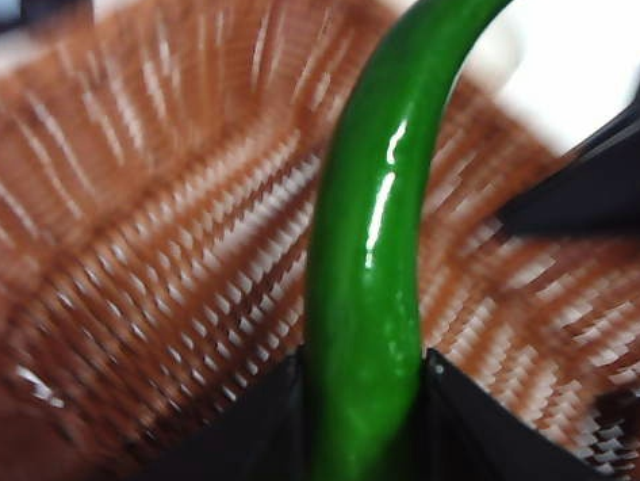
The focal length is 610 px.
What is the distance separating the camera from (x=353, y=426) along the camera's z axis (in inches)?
4.36

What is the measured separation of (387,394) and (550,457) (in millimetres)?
35

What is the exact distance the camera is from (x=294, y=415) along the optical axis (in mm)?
111

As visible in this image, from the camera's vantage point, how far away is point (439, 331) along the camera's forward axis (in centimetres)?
26.3

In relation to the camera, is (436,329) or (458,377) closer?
(458,377)

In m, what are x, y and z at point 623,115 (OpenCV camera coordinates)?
(0.113, -0.046, 0.222)

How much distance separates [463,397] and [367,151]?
2.03 inches

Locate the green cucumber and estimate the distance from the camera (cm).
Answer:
[368,271], 11.6 cm

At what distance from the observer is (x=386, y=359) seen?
0.113m

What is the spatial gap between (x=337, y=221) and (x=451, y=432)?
0.045 m

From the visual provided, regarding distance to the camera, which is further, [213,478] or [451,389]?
[451,389]

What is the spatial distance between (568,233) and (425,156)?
10.3cm

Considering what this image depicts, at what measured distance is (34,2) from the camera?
0.426 m

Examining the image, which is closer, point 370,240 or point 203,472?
point 203,472

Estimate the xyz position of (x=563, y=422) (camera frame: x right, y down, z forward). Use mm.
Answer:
(103, 77, 252)

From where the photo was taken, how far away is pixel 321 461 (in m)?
0.112

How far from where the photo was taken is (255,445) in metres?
0.090

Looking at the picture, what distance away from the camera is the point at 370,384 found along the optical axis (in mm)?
112
